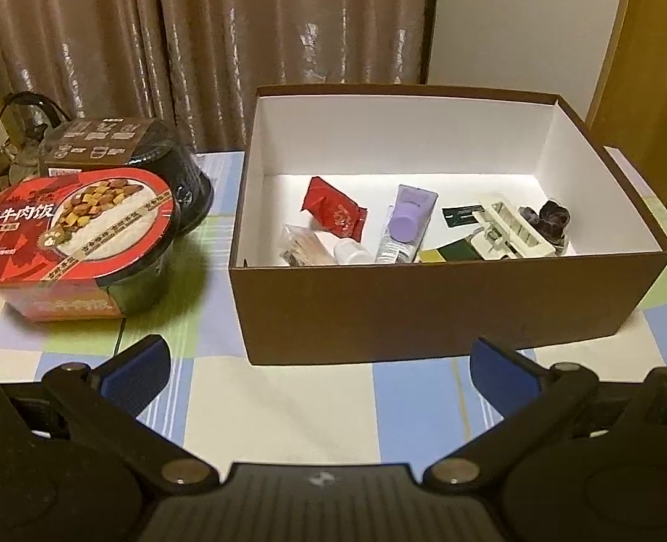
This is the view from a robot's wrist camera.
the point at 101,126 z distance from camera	426 mm
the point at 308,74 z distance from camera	1372 mm
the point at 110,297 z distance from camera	334 mm
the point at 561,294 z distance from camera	315 mm
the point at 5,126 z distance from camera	832 mm
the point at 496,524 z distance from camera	52 mm
